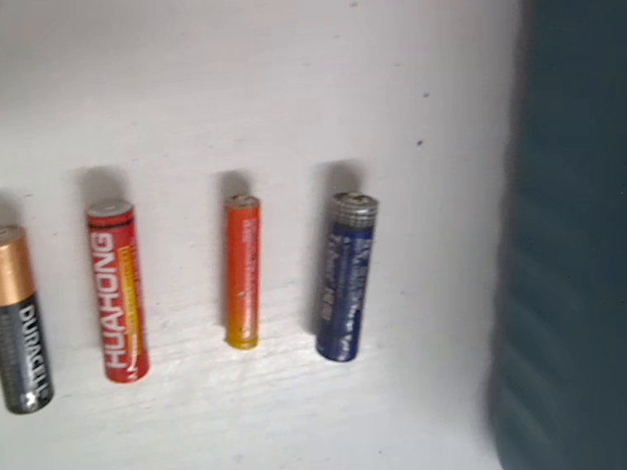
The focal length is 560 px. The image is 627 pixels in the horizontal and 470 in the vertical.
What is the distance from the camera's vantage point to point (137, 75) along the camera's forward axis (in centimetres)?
13.9

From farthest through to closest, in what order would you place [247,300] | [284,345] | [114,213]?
[284,345]
[247,300]
[114,213]

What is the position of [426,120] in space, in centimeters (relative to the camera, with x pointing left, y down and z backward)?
(-3.2, -3.2, -17.4)

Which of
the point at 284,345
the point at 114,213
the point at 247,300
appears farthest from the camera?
the point at 284,345

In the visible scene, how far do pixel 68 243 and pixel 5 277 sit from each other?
2.0cm

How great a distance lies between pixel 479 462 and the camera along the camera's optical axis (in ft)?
0.760

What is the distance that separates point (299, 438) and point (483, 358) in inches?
2.78

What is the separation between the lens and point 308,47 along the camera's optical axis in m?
0.153

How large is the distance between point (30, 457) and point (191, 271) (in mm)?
74

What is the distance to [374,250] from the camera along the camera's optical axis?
0.183 meters

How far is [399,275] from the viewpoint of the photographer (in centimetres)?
18.9

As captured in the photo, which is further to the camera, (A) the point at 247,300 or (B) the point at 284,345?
(B) the point at 284,345

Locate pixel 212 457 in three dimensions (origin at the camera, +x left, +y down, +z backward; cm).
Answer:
(3.5, 6.9, -18.7)

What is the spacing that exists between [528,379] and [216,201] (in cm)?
11.0

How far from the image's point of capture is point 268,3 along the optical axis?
145mm

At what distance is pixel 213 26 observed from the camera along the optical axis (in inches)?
5.58

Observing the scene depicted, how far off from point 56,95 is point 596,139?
0.136 metres

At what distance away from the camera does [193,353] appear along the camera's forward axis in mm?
172

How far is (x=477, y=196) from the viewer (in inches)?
7.47

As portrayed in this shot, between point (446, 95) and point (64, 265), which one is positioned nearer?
point (64, 265)

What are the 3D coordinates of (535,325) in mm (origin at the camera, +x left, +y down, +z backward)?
(-63, 24, -184)

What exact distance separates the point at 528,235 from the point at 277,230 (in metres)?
0.076
